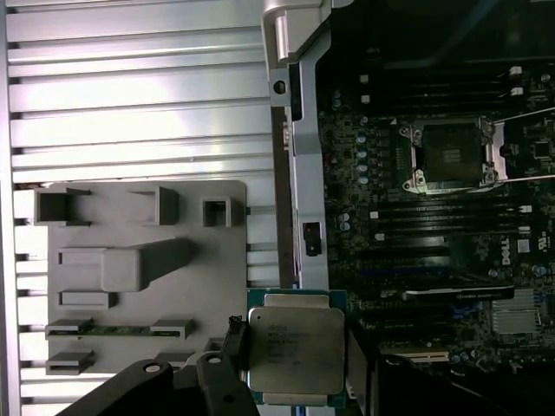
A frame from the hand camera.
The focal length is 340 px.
Please tell me the depth of the surface at (85,43) as seen from the camera.
I'd estimate 38.1 cm.
how far is it the surface at (343,380) to the surface at (38,303)
Estimated: 37.5 cm.
Find the distance between the surface at (389,27) and the camera.
26.7 cm.
Find the real distance, not the image one, between the surface at (435,305) and the surface at (57,111).
I'd say 45.8 cm.
Checking: how far is the surface at (85,43) from the surface at (88,118)?
Around 8.4 cm, point to point.
What distance is the surface at (435,305) from the camera at?
Estimated at 34.2 cm.
I need to know: is the surface at (38,303) over 73 cm from the camera? Answer yes or no.
No
I need to know which is nearer the camera, the surface at (343,380) or the surface at (57,111).
The surface at (343,380) sits closer.
